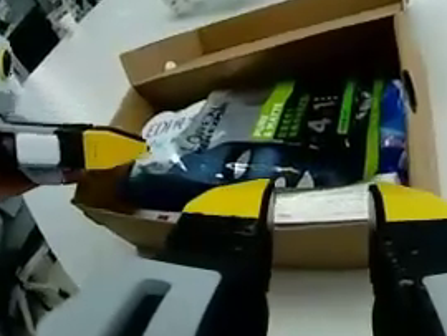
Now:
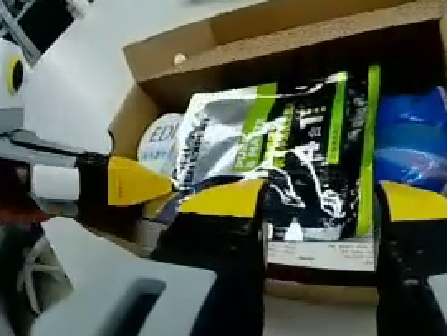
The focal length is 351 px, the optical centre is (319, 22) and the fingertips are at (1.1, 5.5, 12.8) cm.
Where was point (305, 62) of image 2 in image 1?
[281, 62]
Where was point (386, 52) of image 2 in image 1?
[348, 48]
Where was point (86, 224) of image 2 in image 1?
[84, 207]
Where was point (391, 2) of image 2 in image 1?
[357, 8]
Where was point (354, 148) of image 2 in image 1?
[329, 135]
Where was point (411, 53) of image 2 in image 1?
[370, 49]
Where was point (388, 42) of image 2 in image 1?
[349, 41]
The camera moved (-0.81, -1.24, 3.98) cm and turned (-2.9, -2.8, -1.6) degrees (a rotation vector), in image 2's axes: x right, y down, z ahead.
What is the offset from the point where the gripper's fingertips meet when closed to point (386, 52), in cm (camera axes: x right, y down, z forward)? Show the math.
Same point in image 1: (348, 48)
Lens distortion: small
With the camera's turn undone = (348, 48) rotated by (2.9, 2.8, 1.6) degrees = (365, 31)
Disparity in x = 365 - 386 = -21 px
Pixels from centre = 365 - 319 = 46 px
Depth = (focal length * move right - pixels from centre * move ahead) / disparity = (351 * (-0.81) - 46 * 3.98) / (-21) = (-284.31 - 183.08) / (-21) = -467.39 / (-21) = 22.3 cm
Right of the camera = (x - centre x) * depth / focal length = (386 - 319) * 22.3 / 351 = 4.3 cm
Down from the camera = (y - centre y) * depth / focal length = (52 - 22) * 22.3 / 351 = 1.9 cm
Offset = (right, down, depth) - fingertips = (4.3, 1.9, 22.3) - (1.1, 5.5, 12.8) = (3.2, -3.6, 9.5) cm
Is that point where the fingertips would close? no
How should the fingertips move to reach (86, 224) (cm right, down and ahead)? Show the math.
Same point in image 1: (84, 207)
Lens distortion: too large to triangulate
Depth by eye ~ 18.2 cm
Right of the camera ~ -16.9 cm
Down from the camera ~ 14.7 cm
Offset = (right, down, depth) - fingertips = (-16.9, 14.7, 18.2) - (1.1, 5.5, 12.8) = (-18.0, 9.2, 5.4) cm
Is that point where the fingertips would close? no
